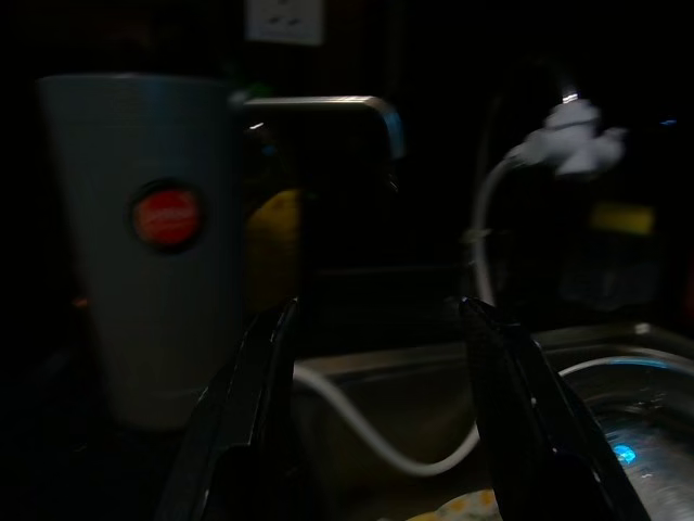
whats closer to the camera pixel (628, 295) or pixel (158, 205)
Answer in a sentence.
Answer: Between pixel (628, 295) and pixel (158, 205), the one that comes first in depth is pixel (158, 205).
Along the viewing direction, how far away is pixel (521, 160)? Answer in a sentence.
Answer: The distance from the camera to pixel (521, 160) is 37.6 cm.
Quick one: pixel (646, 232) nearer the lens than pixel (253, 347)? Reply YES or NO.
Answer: NO
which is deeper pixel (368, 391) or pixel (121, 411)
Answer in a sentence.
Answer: Comparing pixel (368, 391) with pixel (121, 411), the object at greater depth is pixel (368, 391).
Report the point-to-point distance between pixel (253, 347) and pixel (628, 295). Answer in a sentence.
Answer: The real-world distance between pixel (253, 347) and pixel (628, 295) is approximately 69.5 cm.
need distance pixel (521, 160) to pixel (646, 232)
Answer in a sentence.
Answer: Taking depth into account, pixel (521, 160) and pixel (646, 232) are 33.7 cm apart.
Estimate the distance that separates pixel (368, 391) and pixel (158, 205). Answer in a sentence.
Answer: The segment joining pixel (368, 391) and pixel (158, 205) has a length of 29.7 cm.
